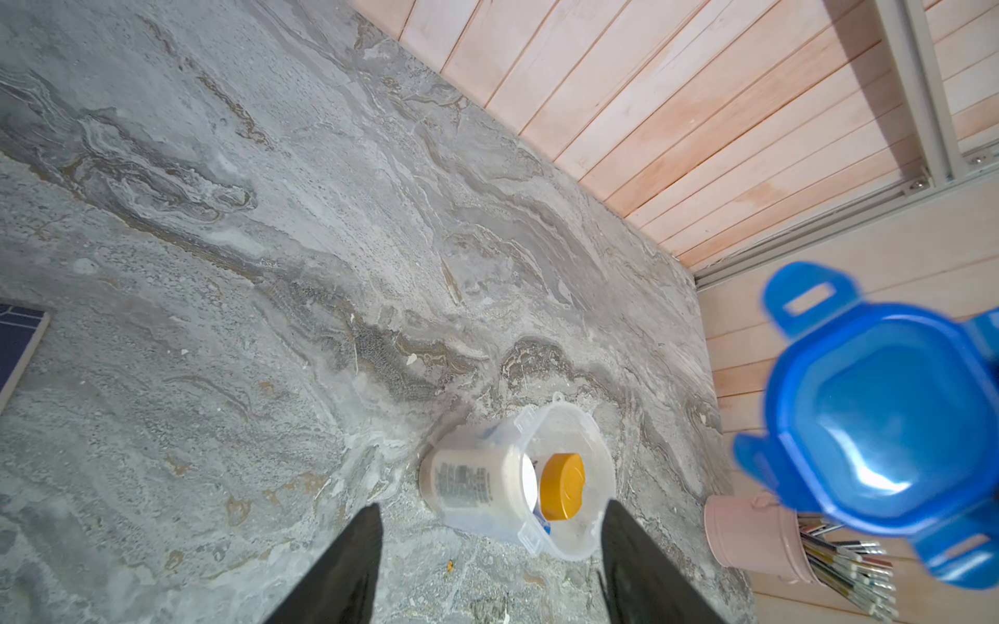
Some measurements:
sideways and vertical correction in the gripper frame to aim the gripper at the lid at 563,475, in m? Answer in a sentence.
It's 0.04 m right and 0.08 m down.
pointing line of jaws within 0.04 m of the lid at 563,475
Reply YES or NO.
NO
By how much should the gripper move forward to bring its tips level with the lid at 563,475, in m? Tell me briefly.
0.08 m forward.
